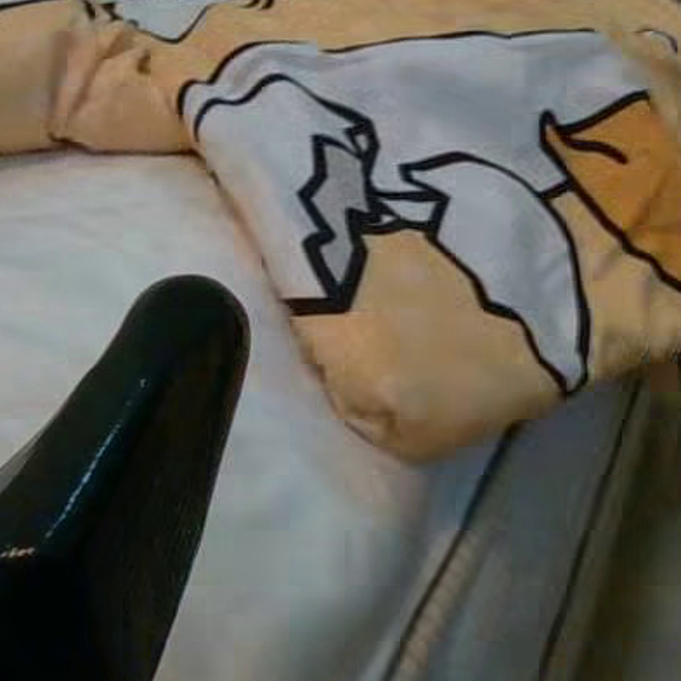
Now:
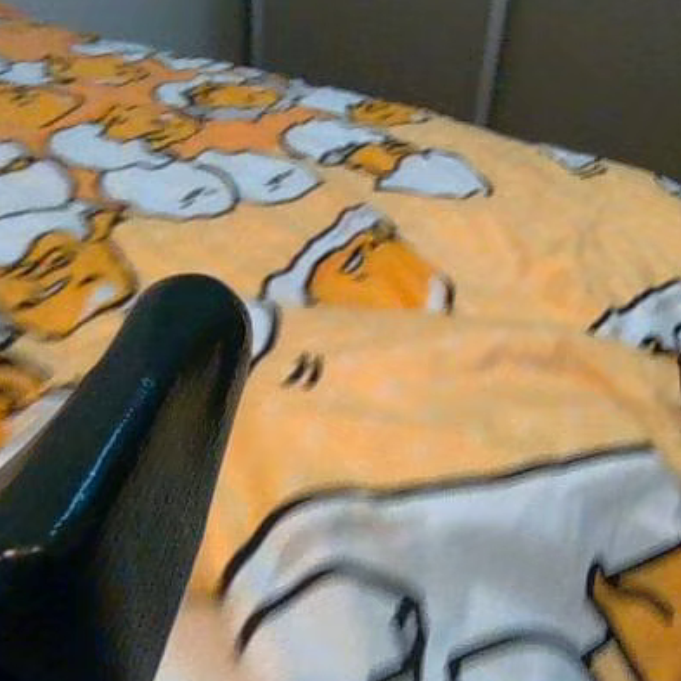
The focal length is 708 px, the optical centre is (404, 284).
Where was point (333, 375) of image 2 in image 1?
[288, 0]
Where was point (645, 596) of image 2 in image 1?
[599, 150]
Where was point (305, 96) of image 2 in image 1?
out of view
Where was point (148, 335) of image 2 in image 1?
on the gripper
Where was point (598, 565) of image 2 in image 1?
[548, 119]
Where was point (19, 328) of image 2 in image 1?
hidden
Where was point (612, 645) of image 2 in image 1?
[570, 186]
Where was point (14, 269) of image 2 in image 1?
out of view
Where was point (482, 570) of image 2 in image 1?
[430, 103]
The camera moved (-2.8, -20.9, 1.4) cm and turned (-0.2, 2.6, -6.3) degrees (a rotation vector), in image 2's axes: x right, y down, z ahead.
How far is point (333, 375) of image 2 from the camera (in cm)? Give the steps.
Same point in image 1: (288, 0)
Lens distortion: small
Without the rotation = (288, 0) rotated by (0.2, -2.6, 6.3) degrees = (287, -18)
Disparity in y = -18 - 375 = -393 px
Pixels from centre = -18 - 284 = -302 px
Depth = (focal length × move down - pixels from centre × move ahead) / disparity = (708 × (-20.9) - (-302) × 1.4) / (-393) = (-14797.2 - (-422.8)) / (-393) = -14374.4 / (-393) = 36.6 cm
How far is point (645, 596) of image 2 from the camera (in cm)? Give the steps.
Same point in image 1: (599, 150)
Lens distortion: small
Without the rotation = (599, 150) rotated by (0.2, -2.6, 6.3) degrees = (578, 169)
Disparity in y = 169 - 596 = -427 px
Pixels from centre = 169 - 284 = -115 px
Depth = (focal length × move down - pixels from centre × move ahead) / disparity = (708 × (-20.9) - (-115) × 1.4) / (-427) = (-14797.2 - (-161)) / (-427) = -14636.2 / (-427) = 34.3 cm
